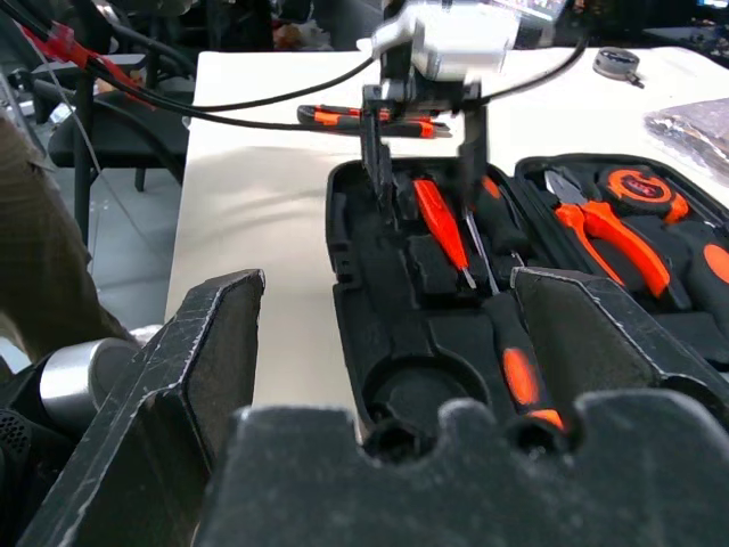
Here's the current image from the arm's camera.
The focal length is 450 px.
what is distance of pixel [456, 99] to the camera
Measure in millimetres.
260
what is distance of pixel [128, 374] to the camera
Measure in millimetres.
60
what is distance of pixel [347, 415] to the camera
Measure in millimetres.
52
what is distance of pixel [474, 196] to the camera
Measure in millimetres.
311
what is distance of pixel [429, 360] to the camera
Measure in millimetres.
232
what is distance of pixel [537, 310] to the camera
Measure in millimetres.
91
